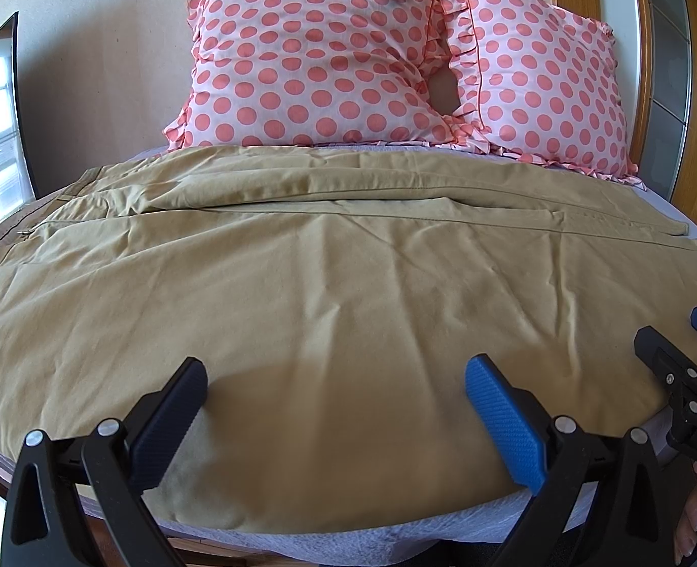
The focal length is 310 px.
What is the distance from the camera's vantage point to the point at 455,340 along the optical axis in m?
0.129

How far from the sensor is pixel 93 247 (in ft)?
0.571

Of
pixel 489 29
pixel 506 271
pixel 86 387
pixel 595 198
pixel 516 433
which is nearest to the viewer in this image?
pixel 516 433

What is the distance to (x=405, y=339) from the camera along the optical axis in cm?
13.0

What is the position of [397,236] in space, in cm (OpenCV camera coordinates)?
(3.1, -3.0, 19.5)

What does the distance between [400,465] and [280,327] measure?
77 millimetres

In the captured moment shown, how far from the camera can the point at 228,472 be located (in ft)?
0.267

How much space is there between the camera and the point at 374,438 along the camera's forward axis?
0.312ft

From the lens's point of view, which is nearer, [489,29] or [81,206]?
[81,206]

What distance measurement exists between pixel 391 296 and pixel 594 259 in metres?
0.174

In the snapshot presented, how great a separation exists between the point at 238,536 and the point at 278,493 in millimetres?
21

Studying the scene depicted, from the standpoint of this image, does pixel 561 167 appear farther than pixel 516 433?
Yes

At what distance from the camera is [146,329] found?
0.414ft

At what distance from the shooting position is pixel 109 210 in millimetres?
217

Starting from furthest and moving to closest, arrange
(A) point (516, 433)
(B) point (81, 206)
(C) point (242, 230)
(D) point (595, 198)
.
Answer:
(D) point (595, 198), (B) point (81, 206), (C) point (242, 230), (A) point (516, 433)

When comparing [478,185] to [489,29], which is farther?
[489,29]

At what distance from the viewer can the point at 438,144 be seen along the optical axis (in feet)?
1.408

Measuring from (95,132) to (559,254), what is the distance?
887 millimetres

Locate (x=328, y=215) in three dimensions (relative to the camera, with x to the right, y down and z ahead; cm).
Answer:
(-1.4, -4.7, 21.5)

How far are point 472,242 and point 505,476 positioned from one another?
0.489ft

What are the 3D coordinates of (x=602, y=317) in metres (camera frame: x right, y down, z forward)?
(0.150, 0.021, 0.138)

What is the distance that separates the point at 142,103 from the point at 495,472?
78.1 centimetres

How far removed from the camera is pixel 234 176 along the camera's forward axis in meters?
0.220
